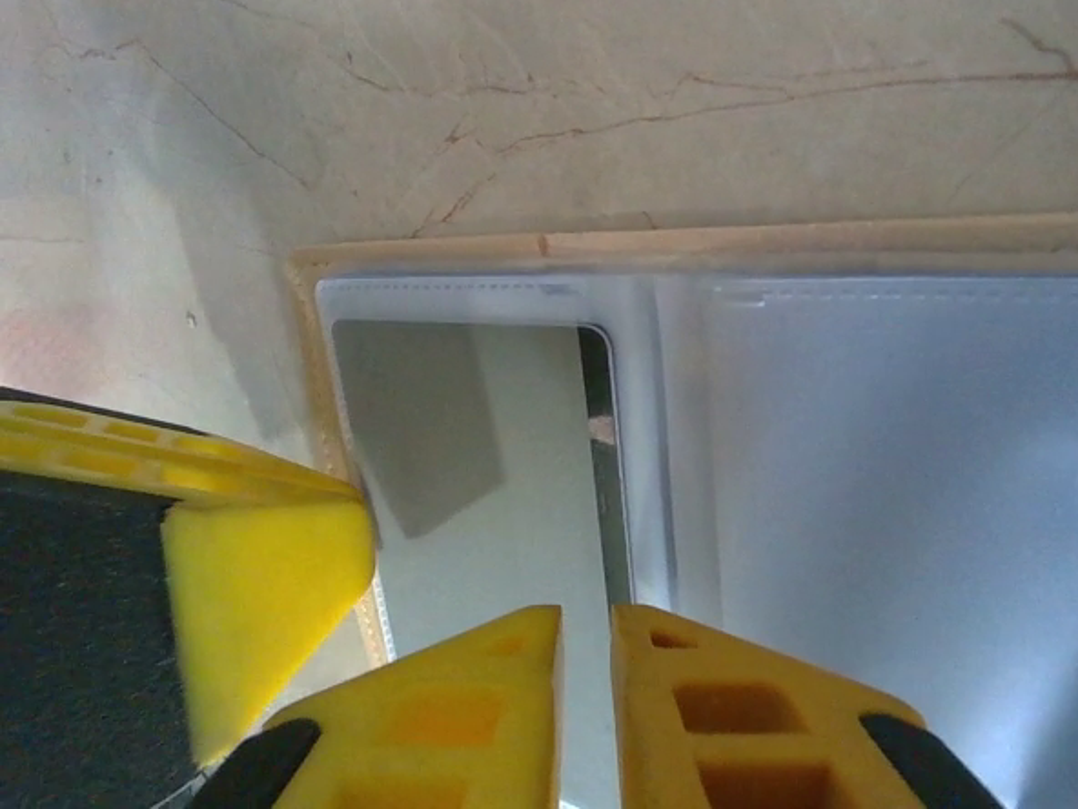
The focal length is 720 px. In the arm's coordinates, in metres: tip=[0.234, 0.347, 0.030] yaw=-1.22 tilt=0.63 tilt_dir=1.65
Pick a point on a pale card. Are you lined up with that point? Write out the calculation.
Pale card: at (527, 534)
Going straight down, the gripper lands at: (656, 577)
Error right in the image ~ -0.025 m
Error up in the image ~ -0.001 m
Image right, in the arm's axes = (cos(yaw), sin(yaw)) = (cos(-1.22), sin(-1.22)) = (0.344, -0.939)
Image up, in the arm's axes = (-sin(yaw), cos(yaw)) = (0.939, 0.344)
Move = error right * image right + error up * image up = -0.025 * (0.344, -0.939) + (-0.001) * (0.939, 0.344) = (-0.010, 0.023) m
New position = tip + move = (0.234, 0.347) + (-0.010, 0.023) = (0.224, 0.370) m
Distance to move = sqrt((-0.010)**2 + 0.023**2) = 0.025 m
Lined up (within 0.02 m)? 0.025 >= 0.02, so no
